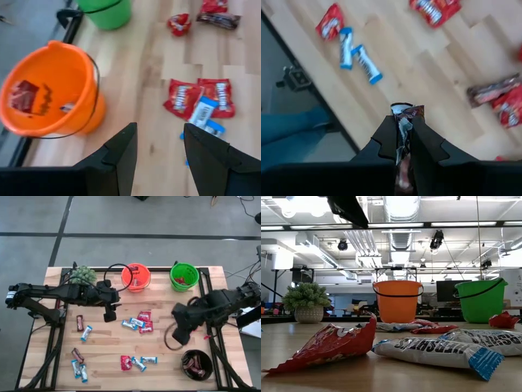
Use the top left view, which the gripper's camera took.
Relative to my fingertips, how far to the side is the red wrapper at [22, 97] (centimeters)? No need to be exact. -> Left: 24 centimeters
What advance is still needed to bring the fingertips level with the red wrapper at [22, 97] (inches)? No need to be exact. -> 8 inches
